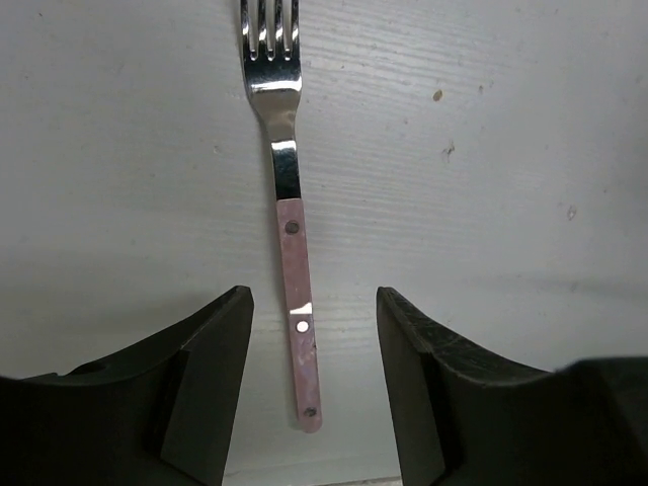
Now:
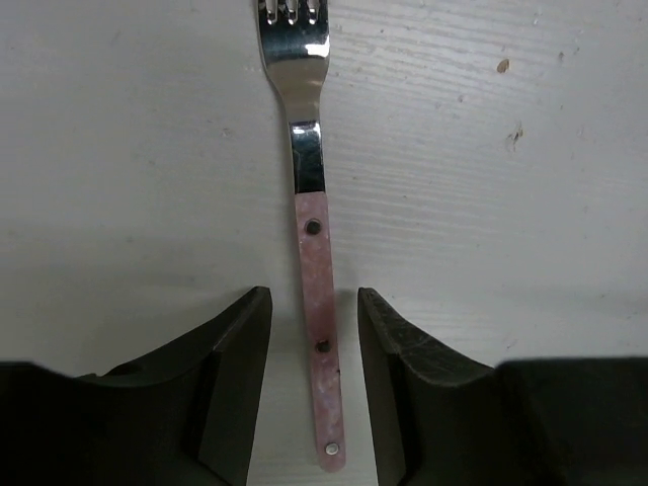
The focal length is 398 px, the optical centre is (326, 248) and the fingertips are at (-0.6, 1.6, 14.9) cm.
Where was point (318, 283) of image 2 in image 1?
[296, 273]
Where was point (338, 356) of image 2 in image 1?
[314, 334]
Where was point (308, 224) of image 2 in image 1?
[288, 225]
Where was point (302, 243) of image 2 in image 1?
[283, 241]
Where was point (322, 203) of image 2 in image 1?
[299, 207]
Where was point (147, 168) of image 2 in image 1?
[146, 180]
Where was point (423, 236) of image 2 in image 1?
[379, 232]
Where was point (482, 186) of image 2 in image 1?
[424, 191]
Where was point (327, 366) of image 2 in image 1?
[305, 342]
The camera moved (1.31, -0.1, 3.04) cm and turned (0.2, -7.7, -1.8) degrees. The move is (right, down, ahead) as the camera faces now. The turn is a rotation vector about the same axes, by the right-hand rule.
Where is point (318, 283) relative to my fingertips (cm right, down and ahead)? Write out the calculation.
In image 1: (296, 273)
Lens distortion: small
Without the rotation = (296, 273) rotated by (-0.2, 7.7, 1.8) degrees = (349, 274)
Disparity in x = 349 - 318 = 31 px
Pixels from centre = 349 - 326 = 23 px
Depth = (focal length × move right - pixels from centre × move ahead) / disparity = (398 × 1.31 - 23 × 3.04) / 31 = (521.38 - 69.92) / 31 = 451.46 / 31 = 14.6 cm
Right of the camera = (x - centre x) × depth / focal length = (318 - 326) × 14.6 / 398 = -0.3 cm
Down from the camera = (y - centre y) × depth / focal length = (283 - 248) × 14.6 / 398 = 1.3 cm
Offset = (right, down, depth) - fingertips = (-0.3, 1.3, 14.6) - (-0.6, 1.6, 14.9) = (0.3, -0.3, -0.3) cm
Would closing now pinch that exact spot? yes
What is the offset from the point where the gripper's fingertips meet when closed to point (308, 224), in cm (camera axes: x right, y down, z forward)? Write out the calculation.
In image 1: (288, 225)
Lens distortion: small
Without the rotation = (288, 225) rotated by (-0.2, 7.7, 1.8) degrees = (342, 226)
Disparity in x = 342 - 308 = 34 px
Pixels from centre = 342 - 326 = 16 px
Depth = (focal length × move right - pixels from centre × move ahead) / disparity = (398 × 1.31 - 16 × 3.04) / 34 = (521.38 - 48.64) / 34 = 472.74 / 34 = 13.9 cm
Right of the camera = (x - centre x) × depth / focal length = (308 - 326) × 13.9 / 398 = -0.6 cm
Down from the camera = (y - centre y) × depth / focal length = (224 - 248) × 13.9 / 398 = -0.8 cm
Offset = (right, down, depth) - fingertips = (-0.6, -0.8, 13.9) - (-0.6, 1.6, 14.9) = (0.0, -2.4, -1.0) cm
Would closing now pinch that exact spot? no
